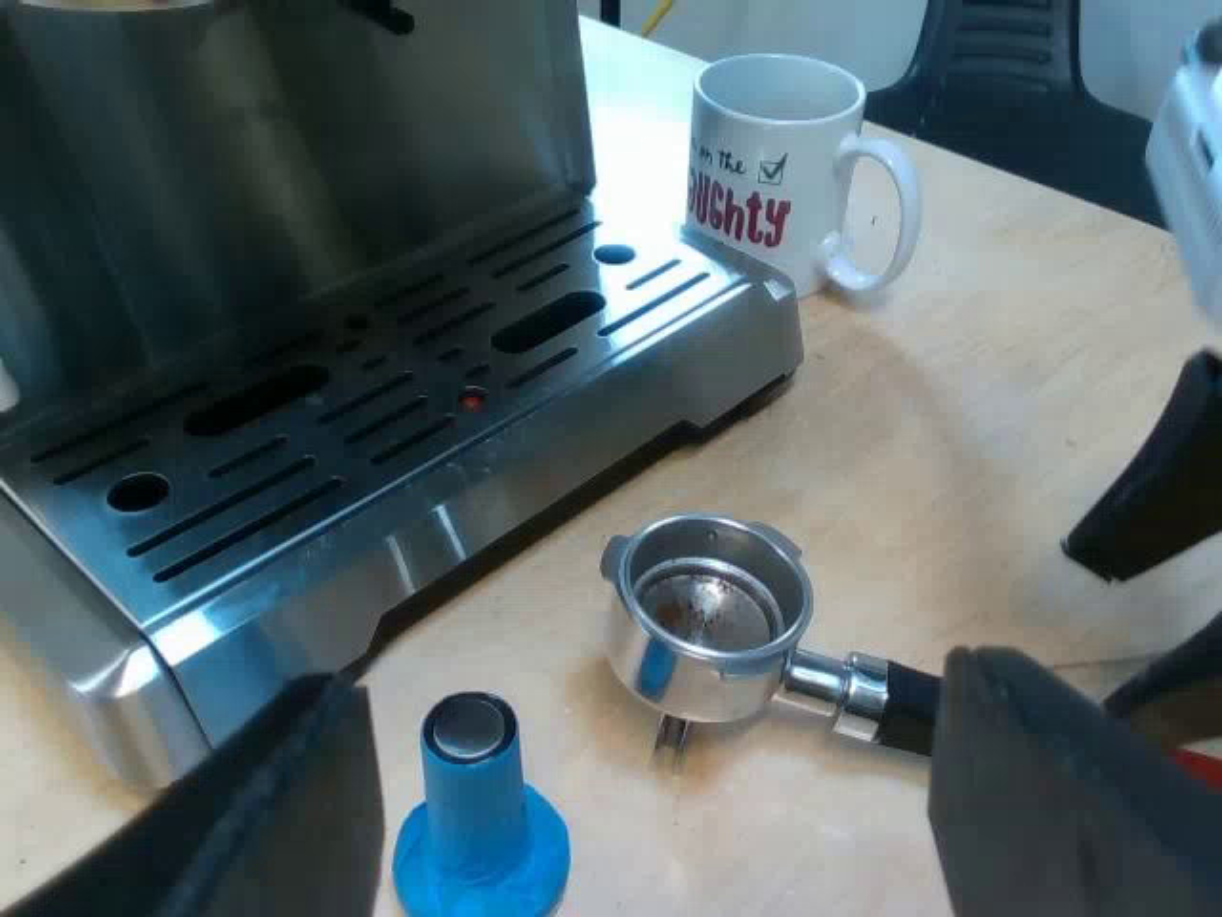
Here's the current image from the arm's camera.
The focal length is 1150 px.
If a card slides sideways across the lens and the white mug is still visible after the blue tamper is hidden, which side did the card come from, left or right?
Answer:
left
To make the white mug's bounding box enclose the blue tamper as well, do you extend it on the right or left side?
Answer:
left
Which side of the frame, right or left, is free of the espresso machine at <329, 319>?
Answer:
right
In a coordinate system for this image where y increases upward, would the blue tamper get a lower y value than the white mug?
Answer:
yes
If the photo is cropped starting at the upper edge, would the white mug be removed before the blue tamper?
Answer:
yes
